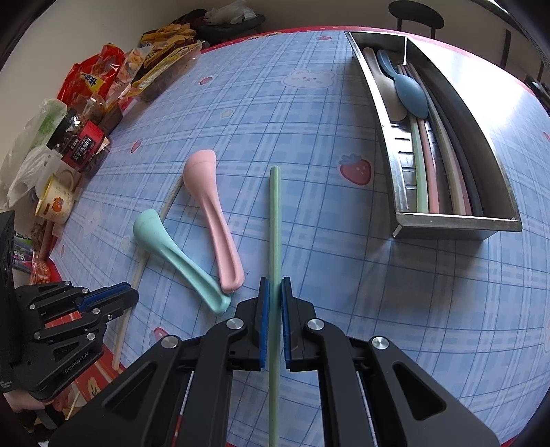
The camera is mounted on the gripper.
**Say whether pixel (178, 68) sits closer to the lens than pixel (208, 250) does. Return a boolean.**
false

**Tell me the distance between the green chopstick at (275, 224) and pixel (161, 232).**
0.099 m

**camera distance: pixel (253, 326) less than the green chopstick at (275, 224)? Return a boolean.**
true

